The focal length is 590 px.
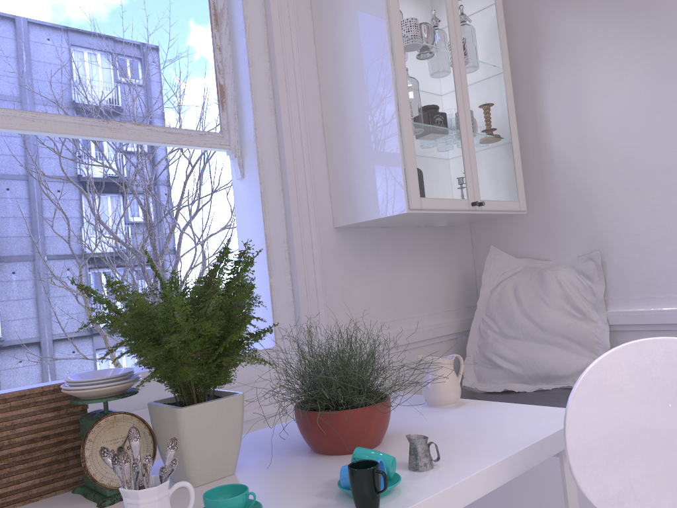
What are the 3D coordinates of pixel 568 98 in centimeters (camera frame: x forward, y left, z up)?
(259, -101, 68)

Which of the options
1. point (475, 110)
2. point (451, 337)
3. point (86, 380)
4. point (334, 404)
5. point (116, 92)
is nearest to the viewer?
point (86, 380)

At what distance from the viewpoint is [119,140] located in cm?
193

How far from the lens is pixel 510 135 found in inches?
102

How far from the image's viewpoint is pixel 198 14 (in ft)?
7.20

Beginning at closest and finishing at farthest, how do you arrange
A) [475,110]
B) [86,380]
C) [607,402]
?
[607,402], [86,380], [475,110]

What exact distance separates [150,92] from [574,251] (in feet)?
6.14

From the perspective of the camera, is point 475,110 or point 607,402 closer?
point 607,402

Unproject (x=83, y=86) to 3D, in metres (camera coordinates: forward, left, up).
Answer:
(1.87, 0.81, 0.54)

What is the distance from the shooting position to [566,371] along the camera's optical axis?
241 centimetres

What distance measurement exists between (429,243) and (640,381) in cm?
163

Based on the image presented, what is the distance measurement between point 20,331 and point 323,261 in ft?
11.0

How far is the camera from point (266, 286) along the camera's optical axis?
2.16 metres

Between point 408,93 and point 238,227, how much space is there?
816mm

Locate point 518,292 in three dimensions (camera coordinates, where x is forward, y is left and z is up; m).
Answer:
(2.61, -0.80, -0.17)

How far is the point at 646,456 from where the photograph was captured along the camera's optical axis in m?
1.13

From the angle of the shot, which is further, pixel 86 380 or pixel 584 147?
pixel 584 147

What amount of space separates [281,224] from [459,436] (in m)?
1.10

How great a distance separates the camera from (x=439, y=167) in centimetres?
221

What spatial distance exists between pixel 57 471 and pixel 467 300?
207 cm

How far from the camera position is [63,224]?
4.85 m

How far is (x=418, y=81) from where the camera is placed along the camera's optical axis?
2.17m

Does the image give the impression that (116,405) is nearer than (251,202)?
Yes
